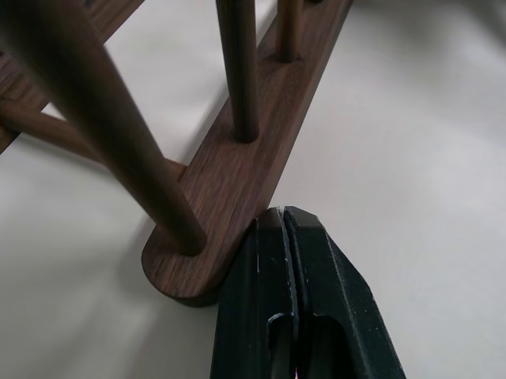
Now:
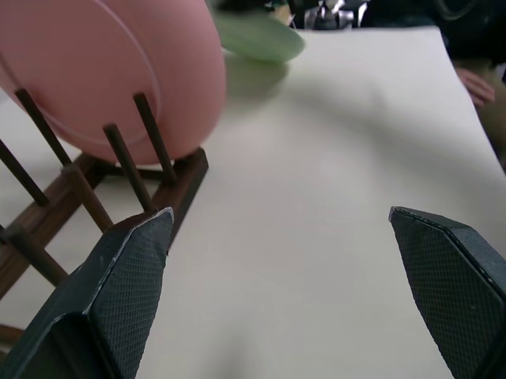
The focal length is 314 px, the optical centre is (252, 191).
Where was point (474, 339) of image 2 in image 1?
on the gripper
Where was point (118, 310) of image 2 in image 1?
on the gripper
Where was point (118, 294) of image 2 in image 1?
on the gripper
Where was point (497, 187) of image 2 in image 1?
out of view
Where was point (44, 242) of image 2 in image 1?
[113, 30]
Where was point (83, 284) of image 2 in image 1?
on the gripper
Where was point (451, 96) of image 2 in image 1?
out of view
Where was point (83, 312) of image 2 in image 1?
on the gripper
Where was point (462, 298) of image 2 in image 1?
on the gripper
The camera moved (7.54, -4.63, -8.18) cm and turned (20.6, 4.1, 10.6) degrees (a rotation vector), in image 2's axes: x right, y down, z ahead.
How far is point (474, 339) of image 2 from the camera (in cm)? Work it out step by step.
Same point in image 1: it moves with the camera, so can't triangulate
Depth by eye ≈ 6.2 cm
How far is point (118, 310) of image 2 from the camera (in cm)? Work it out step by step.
Same point in image 1: it moves with the camera, so can't triangulate
Depth by eye ≈ 6.4 cm
